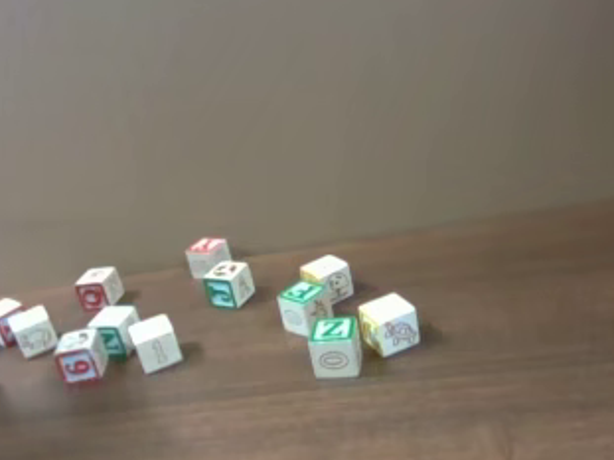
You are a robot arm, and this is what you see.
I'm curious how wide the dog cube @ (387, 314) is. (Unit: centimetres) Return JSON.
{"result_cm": 3.9}
